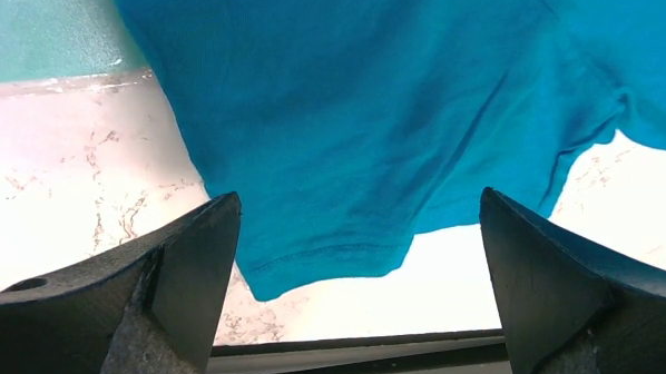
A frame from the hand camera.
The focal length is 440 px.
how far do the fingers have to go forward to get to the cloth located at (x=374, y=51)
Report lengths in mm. 41
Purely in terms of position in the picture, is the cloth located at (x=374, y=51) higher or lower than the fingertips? higher
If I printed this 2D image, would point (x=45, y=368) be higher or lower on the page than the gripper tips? lower
